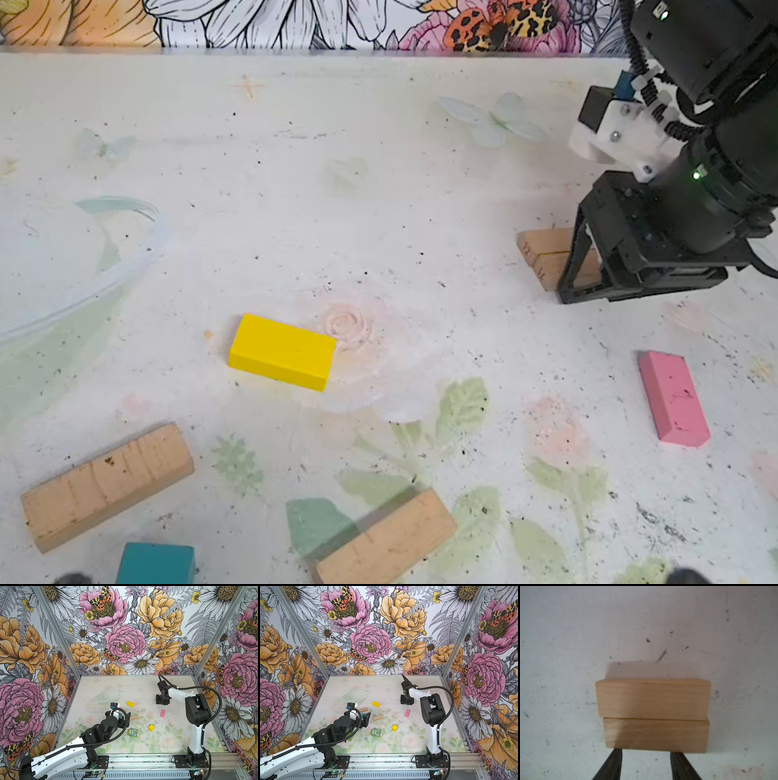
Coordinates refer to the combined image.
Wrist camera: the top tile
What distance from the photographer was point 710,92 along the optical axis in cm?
31.1

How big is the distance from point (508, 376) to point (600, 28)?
559 mm

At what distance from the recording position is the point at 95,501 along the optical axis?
0.278 meters

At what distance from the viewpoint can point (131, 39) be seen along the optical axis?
22.12 inches

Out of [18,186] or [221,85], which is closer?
[18,186]

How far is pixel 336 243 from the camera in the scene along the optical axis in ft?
1.429

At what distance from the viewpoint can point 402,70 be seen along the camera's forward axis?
61.2 cm

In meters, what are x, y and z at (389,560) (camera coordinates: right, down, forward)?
(0.000, 0.125, 0.291)

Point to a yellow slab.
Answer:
(281, 351)

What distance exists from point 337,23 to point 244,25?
10.0 centimetres

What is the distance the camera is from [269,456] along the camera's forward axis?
326 millimetres

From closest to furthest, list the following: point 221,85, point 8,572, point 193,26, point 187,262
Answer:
point 8,572 < point 187,262 < point 221,85 < point 193,26

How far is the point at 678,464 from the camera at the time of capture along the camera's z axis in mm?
381

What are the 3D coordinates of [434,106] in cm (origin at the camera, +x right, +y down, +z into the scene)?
(4.6, -17.5, 58.2)

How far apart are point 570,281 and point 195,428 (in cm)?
27.6

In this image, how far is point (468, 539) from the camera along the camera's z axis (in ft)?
1.054

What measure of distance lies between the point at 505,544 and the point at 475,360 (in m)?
0.115

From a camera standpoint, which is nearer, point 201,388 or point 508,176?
point 201,388
